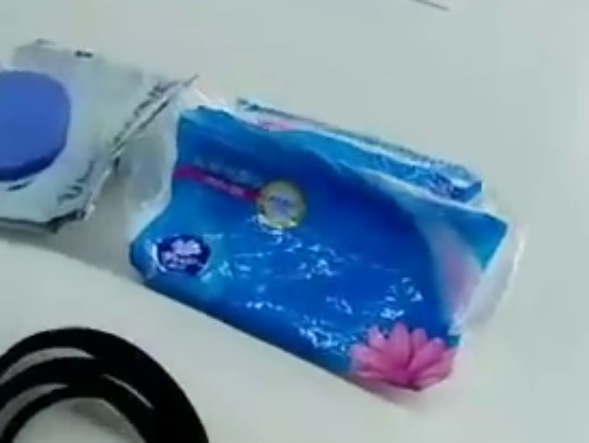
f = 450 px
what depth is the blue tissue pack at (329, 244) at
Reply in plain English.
Relative to the camera, the blue tissue pack at (329, 244) sits at a depth of 15.4 centimetres.
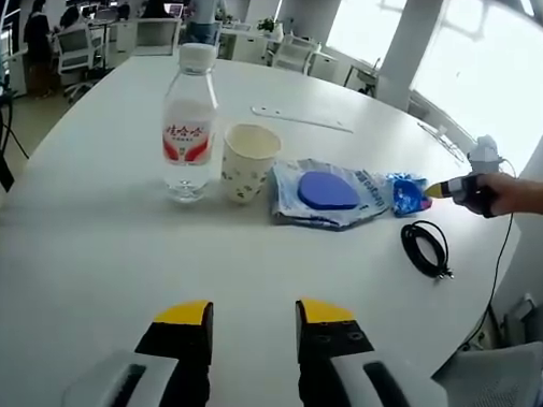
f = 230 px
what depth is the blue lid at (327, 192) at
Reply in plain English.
Relative to the camera, the blue lid at (327, 192) sits at a depth of 32.9 centimetres.
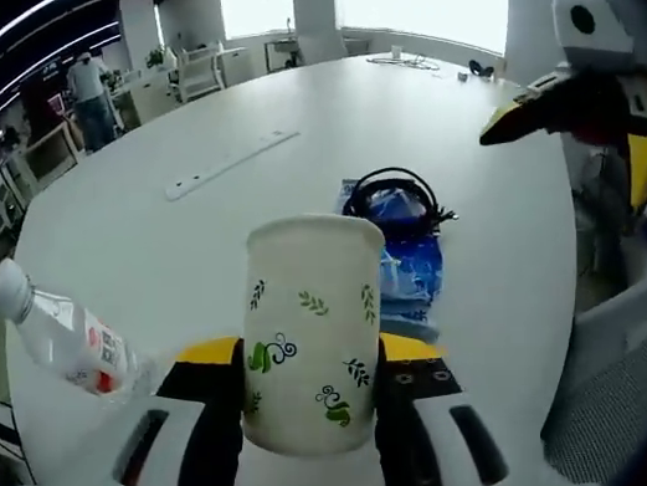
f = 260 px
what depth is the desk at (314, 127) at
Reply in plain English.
Relative to the camera, the desk at (314, 127) sits at a depth of 51.5 centimetres.
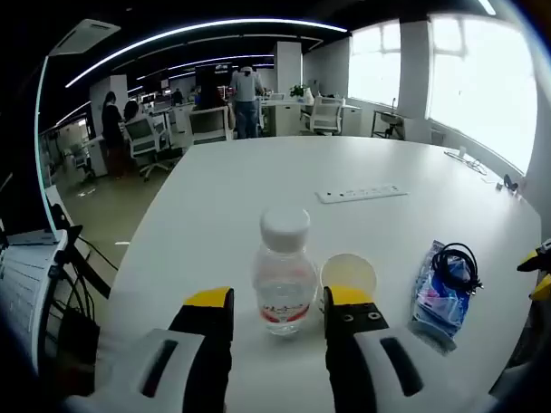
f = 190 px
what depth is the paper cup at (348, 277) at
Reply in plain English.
Relative to the camera, the paper cup at (348, 277) sits at a depth of 20.8 centimetres.
